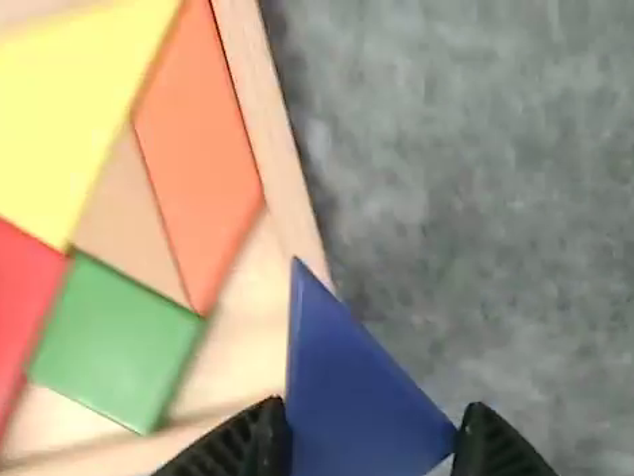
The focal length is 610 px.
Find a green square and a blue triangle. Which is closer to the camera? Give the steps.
Green square: pixel (115, 349), depth ≈ 16.1 cm
Blue triangle: pixel (370, 434), depth ≈ 12.4 cm
Comparison: 12.4 < 16.1
Closer to the camera: blue triangle
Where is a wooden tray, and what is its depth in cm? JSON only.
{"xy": [61, 451], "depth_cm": 17.4}
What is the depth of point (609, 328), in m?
0.160
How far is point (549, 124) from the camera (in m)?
0.153
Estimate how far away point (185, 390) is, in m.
0.166
